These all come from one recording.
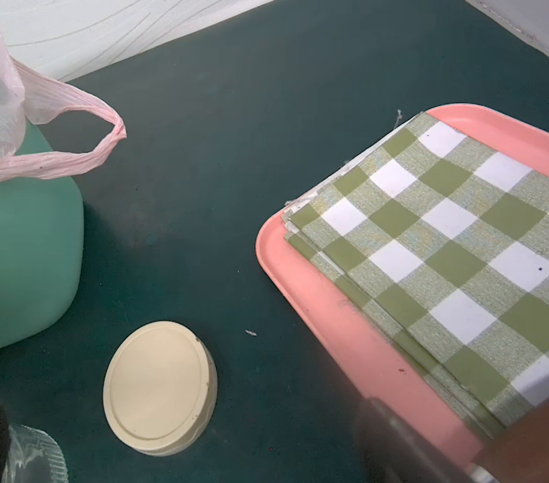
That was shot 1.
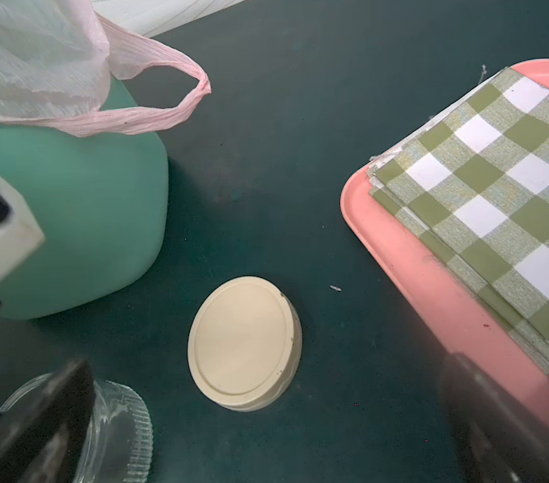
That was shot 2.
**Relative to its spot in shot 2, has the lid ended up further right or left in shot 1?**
Left.

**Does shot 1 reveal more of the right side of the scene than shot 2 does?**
Yes.

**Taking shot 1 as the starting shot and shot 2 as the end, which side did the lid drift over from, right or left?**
Left.

